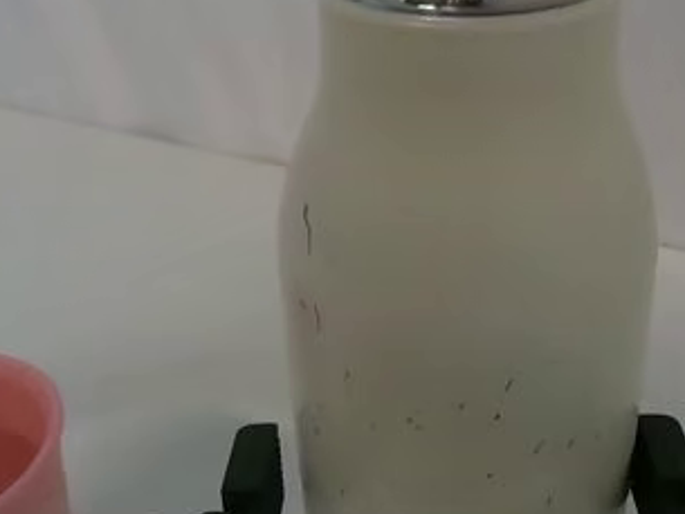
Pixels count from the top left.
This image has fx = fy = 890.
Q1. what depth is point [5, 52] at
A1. approx. 57 cm

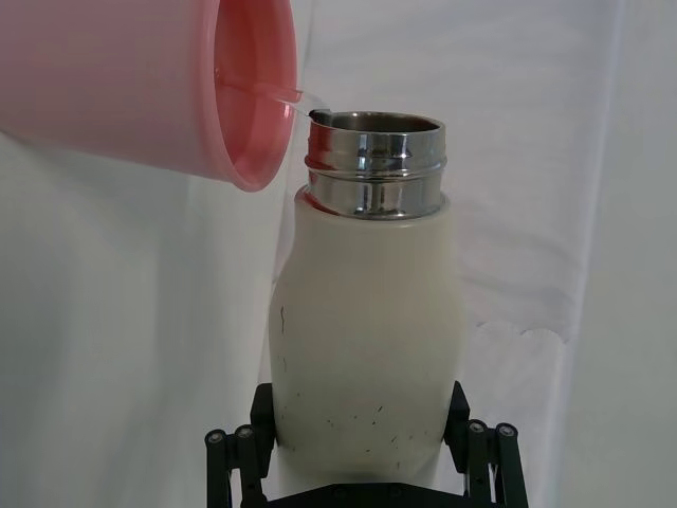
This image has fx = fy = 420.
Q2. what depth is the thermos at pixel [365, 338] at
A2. approx. 12 cm

